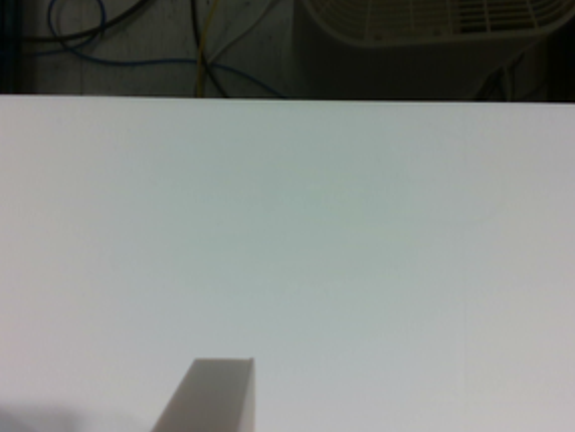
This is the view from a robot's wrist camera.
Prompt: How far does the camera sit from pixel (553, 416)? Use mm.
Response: Approximately 326 millimeters.

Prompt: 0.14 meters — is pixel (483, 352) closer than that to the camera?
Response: No.

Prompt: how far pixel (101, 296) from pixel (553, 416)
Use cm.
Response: Approximately 24.5 centimeters.

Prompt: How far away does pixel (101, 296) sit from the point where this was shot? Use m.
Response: Approximately 0.324 meters.

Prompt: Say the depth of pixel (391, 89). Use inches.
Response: Approximately 40.5 inches.

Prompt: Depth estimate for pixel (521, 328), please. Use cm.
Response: Approximately 32.5 centimeters.

